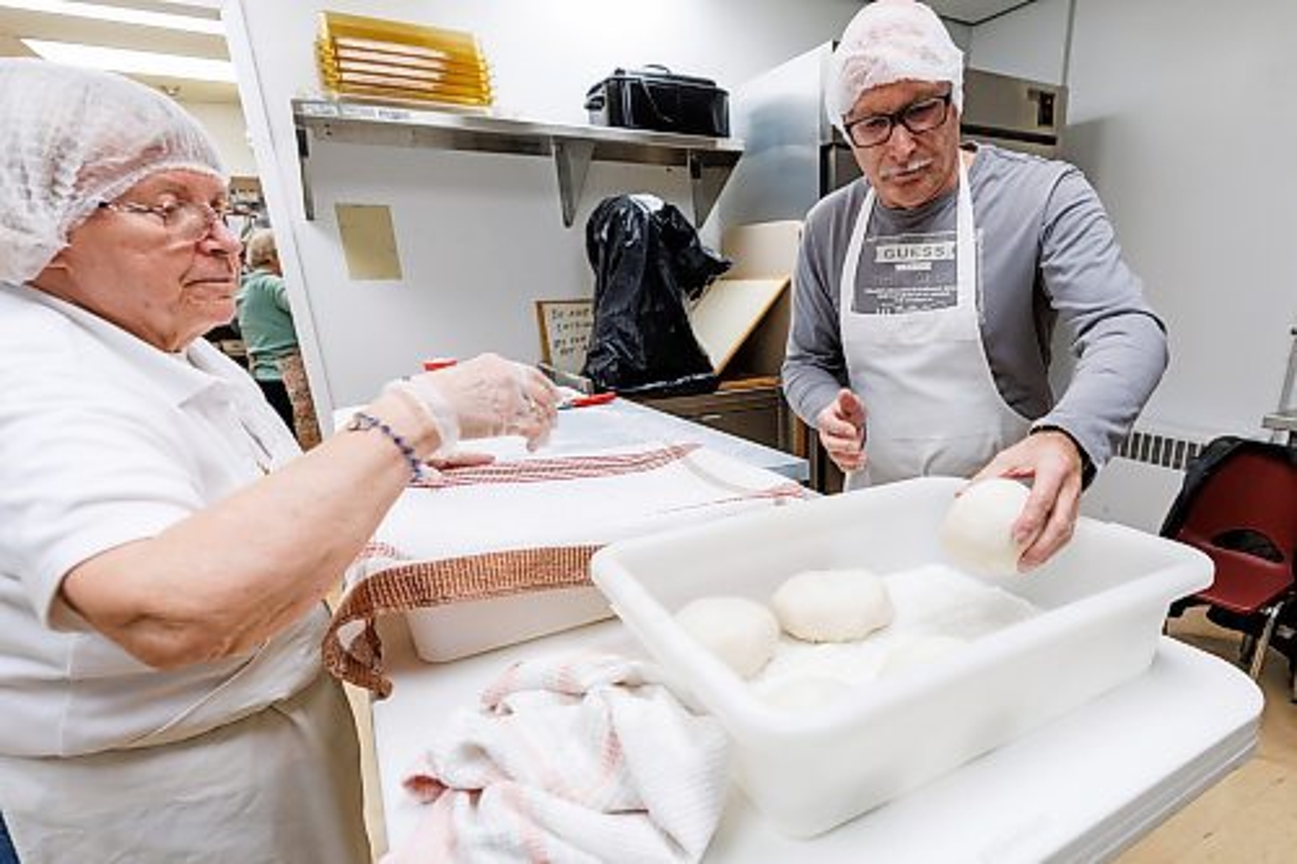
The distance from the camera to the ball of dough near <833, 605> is 0.706 m.
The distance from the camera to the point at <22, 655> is 0.656 m.
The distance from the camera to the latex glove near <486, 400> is 0.732 m.
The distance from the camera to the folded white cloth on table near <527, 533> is 0.827 m.
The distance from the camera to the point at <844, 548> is 0.807 m.
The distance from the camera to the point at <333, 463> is 0.607 m.
